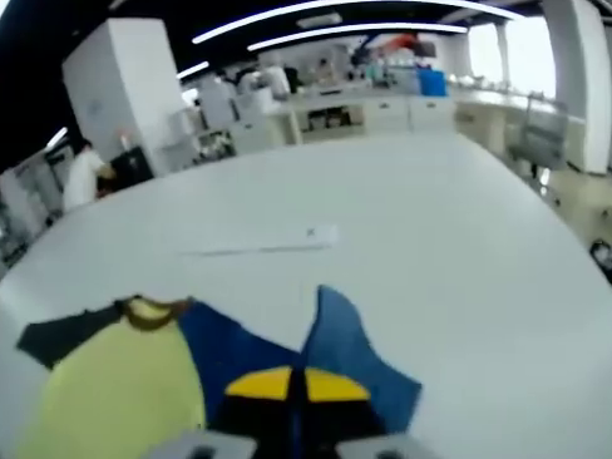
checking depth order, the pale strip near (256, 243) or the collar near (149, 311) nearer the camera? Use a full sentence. Between the pale strip near (256, 243) and the collar near (149, 311), the one that comes first in depth is the collar.
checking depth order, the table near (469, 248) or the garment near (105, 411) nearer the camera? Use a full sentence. Between the table near (469, 248) and the garment near (105, 411), the one that comes first in depth is the garment.
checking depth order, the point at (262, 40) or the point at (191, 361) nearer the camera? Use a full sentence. Between the point at (262, 40) and the point at (191, 361), the one that comes first in depth is the point at (191, 361).
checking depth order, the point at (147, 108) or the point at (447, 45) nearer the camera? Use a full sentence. Between the point at (147, 108) and the point at (447, 45), the one that comes first in depth is the point at (147, 108).
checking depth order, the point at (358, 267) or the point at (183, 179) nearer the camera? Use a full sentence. Between the point at (358, 267) and the point at (183, 179), the one that comes first in depth is the point at (358, 267).
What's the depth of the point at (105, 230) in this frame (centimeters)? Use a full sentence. The camera is separated from the point at (105, 230) by 69.6 centimetres.
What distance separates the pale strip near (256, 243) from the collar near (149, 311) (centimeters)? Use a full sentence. The segment joining the pale strip near (256, 243) and the collar near (149, 311) has a length of 20.5 centimetres.
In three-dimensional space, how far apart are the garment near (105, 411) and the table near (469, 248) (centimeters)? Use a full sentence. The direct distance between the garment near (105, 411) and the table near (469, 248) works out to 53.0 centimetres.
